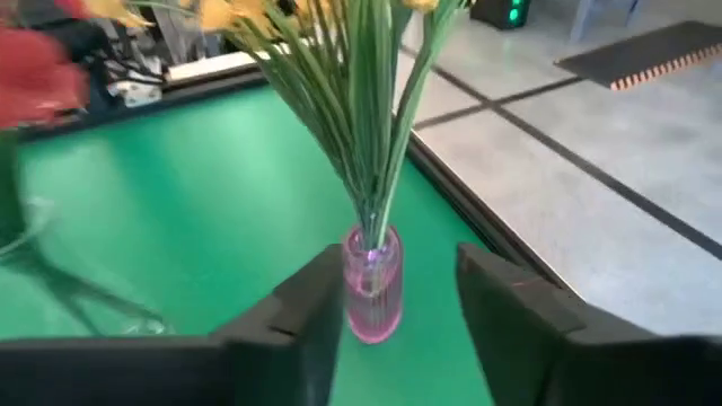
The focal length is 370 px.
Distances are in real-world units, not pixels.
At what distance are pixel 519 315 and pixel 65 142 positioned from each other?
2.149 feet

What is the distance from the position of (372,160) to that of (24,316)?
0.339m

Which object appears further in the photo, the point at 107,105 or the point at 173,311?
the point at 107,105

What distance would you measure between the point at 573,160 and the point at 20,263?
1931mm

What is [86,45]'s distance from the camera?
0.489m

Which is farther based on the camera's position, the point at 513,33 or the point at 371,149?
the point at 513,33

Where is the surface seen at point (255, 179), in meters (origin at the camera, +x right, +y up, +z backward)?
(-0.123, 0.024, -0.430)

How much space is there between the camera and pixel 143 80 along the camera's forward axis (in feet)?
1.924

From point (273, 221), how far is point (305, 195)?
0.048 metres

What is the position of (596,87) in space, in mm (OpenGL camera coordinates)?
(1430, 678, -2179)

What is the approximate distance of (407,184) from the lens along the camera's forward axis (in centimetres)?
40.4

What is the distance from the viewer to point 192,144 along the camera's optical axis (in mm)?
497

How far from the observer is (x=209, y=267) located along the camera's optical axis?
338 millimetres

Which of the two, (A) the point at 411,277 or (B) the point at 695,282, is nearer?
(A) the point at 411,277

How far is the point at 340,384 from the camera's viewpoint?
254 mm

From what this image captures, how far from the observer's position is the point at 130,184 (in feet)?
1.444

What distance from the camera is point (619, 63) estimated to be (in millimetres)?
2384
